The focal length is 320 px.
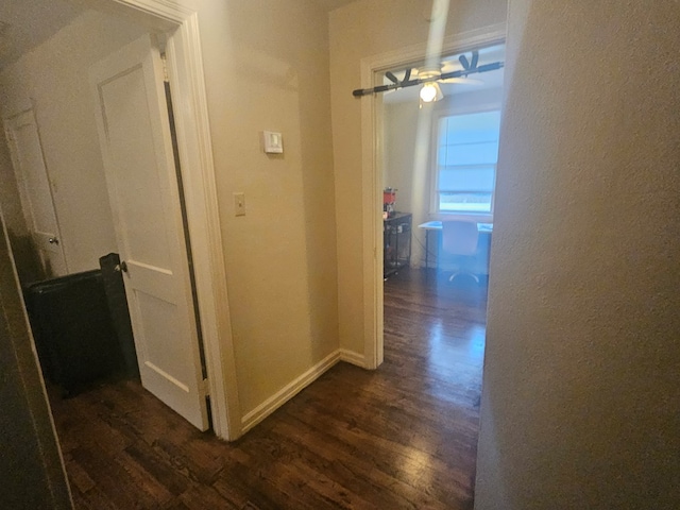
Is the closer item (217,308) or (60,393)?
(217,308)

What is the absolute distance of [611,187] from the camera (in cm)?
66

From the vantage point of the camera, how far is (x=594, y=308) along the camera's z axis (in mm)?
709

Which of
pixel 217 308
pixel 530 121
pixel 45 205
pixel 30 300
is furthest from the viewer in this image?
pixel 45 205

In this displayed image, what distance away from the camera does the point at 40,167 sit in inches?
109

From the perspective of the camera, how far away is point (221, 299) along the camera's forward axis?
5.21 ft

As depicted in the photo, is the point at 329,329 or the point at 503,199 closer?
the point at 503,199

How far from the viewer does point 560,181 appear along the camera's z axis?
28.8 inches

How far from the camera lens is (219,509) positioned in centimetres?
137

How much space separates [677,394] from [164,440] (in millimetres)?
2129

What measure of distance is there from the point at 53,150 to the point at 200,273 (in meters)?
2.20

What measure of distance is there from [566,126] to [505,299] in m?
0.45

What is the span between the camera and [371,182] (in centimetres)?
208

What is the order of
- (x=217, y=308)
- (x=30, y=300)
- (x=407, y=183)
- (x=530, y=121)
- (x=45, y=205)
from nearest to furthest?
1. (x=530, y=121)
2. (x=217, y=308)
3. (x=30, y=300)
4. (x=45, y=205)
5. (x=407, y=183)

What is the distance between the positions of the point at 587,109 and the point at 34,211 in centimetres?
432

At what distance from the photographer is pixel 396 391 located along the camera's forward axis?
212cm

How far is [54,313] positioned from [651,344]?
2.86m

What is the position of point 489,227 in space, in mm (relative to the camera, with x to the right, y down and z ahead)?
(2027, -368, 4293)

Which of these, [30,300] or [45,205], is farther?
[45,205]

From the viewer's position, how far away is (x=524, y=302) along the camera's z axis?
84cm

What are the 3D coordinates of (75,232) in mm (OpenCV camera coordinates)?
(-2235, -193, 2676)

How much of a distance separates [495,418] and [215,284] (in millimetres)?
1291

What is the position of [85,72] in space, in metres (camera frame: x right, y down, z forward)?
(-1.67, -1.20, 2.08)
